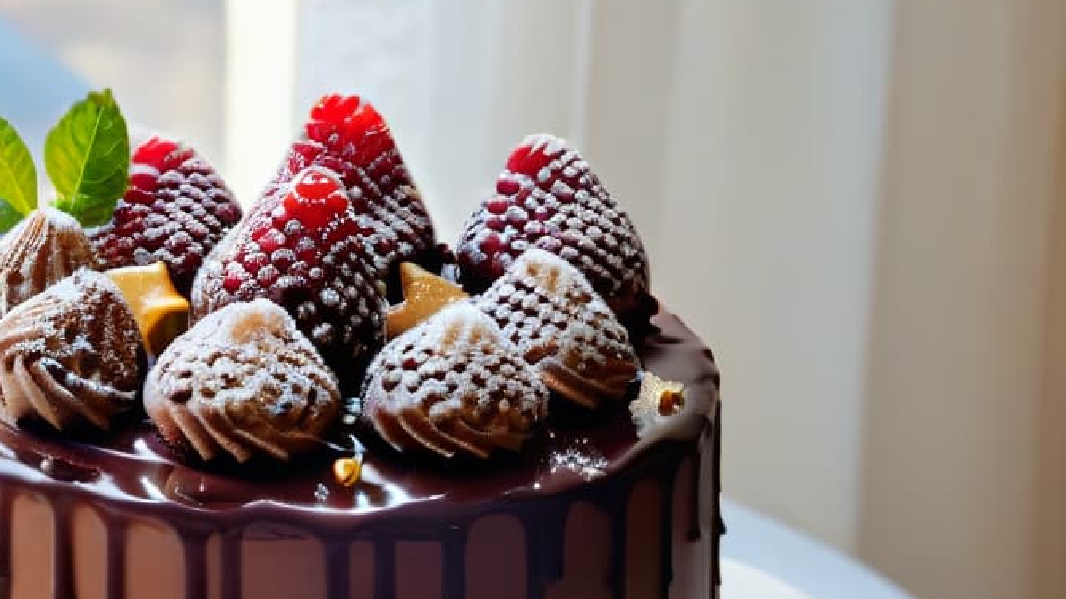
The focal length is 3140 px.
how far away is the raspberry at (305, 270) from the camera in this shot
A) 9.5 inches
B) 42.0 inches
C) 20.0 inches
C
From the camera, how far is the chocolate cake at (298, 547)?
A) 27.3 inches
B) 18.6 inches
B
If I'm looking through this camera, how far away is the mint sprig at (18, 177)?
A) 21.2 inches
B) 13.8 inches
A
